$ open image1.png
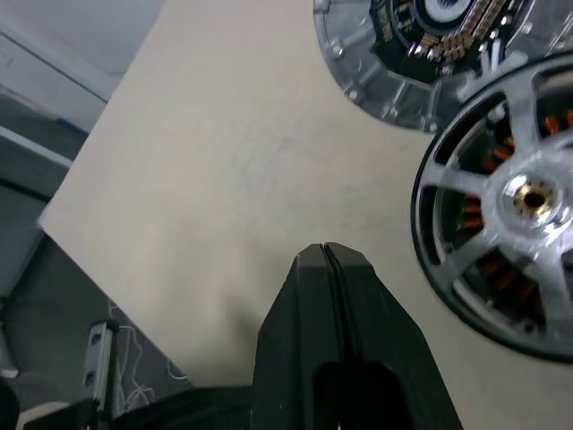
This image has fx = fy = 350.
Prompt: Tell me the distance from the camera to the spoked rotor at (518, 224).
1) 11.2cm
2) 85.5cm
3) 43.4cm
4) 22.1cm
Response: 1

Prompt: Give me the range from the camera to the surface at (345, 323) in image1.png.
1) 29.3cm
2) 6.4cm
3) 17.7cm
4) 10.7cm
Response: 2

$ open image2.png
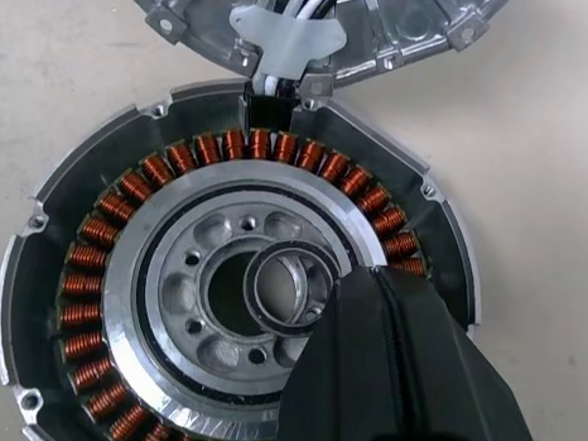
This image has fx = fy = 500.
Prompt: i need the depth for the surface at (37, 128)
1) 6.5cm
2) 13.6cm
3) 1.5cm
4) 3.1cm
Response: 2

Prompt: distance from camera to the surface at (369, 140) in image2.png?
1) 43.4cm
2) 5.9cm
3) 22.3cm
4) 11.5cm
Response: 4

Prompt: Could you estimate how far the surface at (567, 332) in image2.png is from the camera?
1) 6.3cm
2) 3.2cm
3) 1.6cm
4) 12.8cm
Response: 4

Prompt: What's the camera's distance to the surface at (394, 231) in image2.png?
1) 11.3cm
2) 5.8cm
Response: 1

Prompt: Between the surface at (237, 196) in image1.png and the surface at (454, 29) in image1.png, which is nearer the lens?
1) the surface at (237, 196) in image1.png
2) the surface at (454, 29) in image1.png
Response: 2

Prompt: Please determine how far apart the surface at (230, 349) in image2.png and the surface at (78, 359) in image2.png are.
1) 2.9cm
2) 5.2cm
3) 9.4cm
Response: 1

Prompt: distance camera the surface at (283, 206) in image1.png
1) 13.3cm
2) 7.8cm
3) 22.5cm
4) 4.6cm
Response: 3

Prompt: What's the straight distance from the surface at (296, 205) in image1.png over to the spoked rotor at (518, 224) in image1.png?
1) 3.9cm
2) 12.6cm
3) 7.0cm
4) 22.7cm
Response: 2

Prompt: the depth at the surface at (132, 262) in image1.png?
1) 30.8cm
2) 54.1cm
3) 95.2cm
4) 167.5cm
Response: 1

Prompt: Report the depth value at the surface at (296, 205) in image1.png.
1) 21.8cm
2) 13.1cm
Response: 1

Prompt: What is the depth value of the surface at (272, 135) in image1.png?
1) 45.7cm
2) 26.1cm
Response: 2

